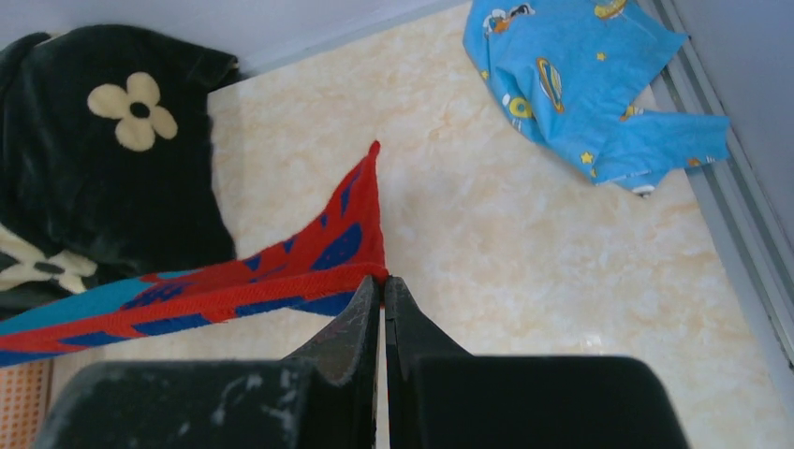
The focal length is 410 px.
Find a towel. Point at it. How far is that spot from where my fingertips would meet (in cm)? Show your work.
Where the fingertips would meet: at (386, 283), depth: about 14.9 cm
Towel: at (569, 55), depth: about 44.1 cm
Forward = object depth - fingertip depth = 44.1 - 14.9 = 29.2 cm
Right of the fingertips: about 19.3 cm
Down from the fingertips: about -20.9 cm
Distance = sqrt(forward^2 + right^2 + down^2) = sqrt(29.2^2 + 19.3^2 + (-20.9)^2) = 40.8 cm
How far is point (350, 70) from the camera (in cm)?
55.3
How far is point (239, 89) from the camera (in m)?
0.602
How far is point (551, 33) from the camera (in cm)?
44.7
